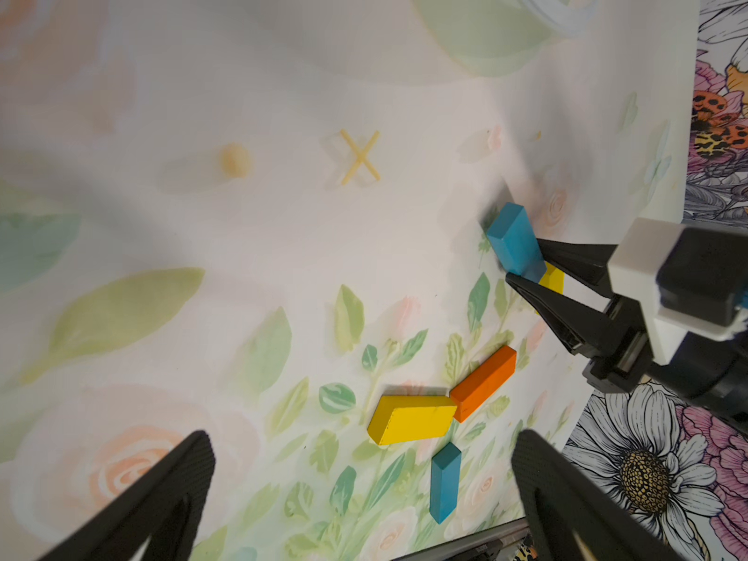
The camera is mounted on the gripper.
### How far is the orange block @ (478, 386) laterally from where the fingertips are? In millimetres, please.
right by 102 millimeters

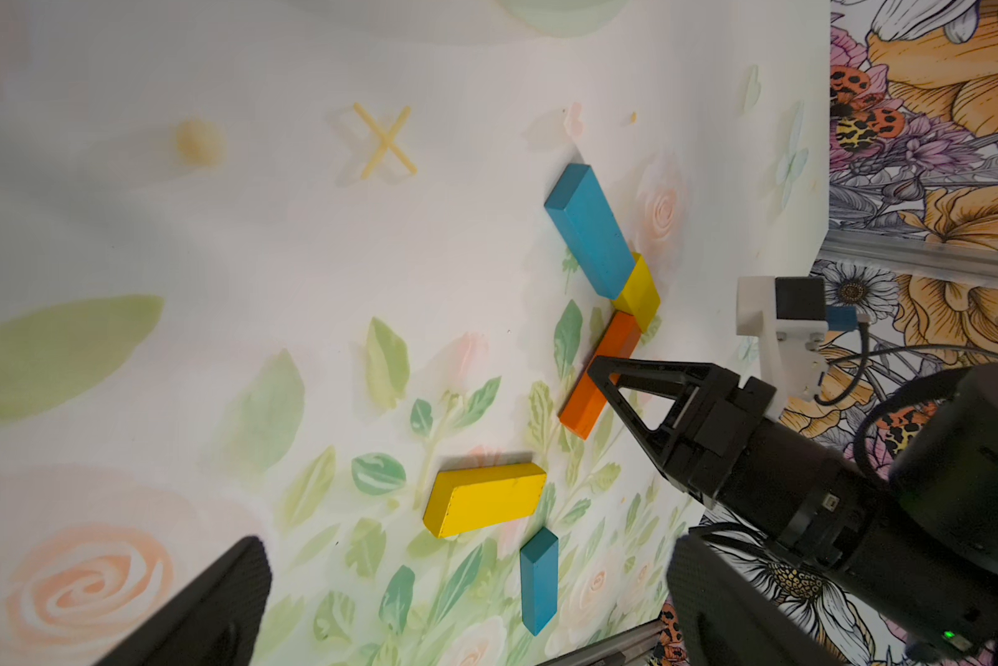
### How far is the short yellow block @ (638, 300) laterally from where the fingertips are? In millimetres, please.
right by 117 millimeters

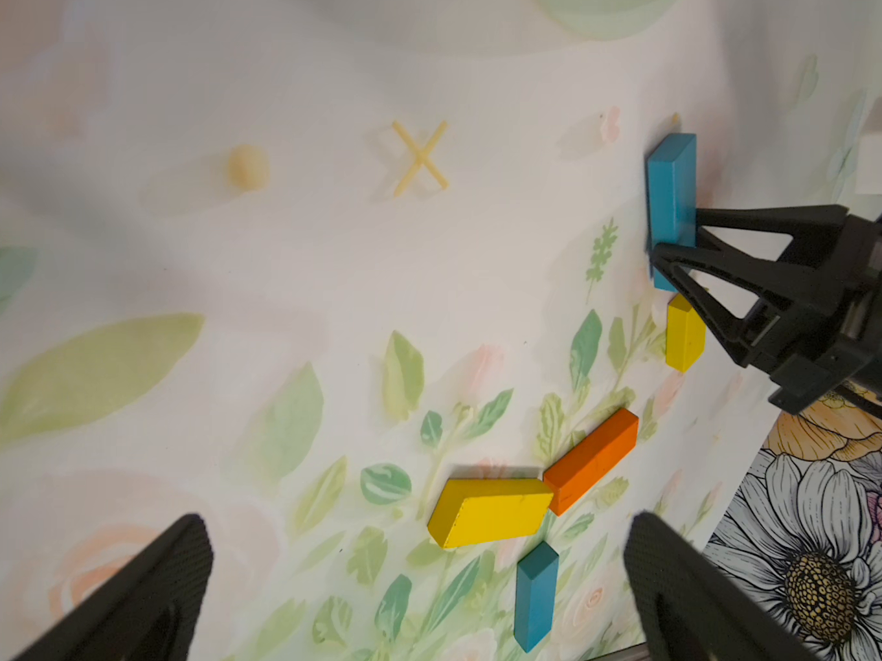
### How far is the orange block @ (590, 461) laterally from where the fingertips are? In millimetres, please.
right by 112 millimeters

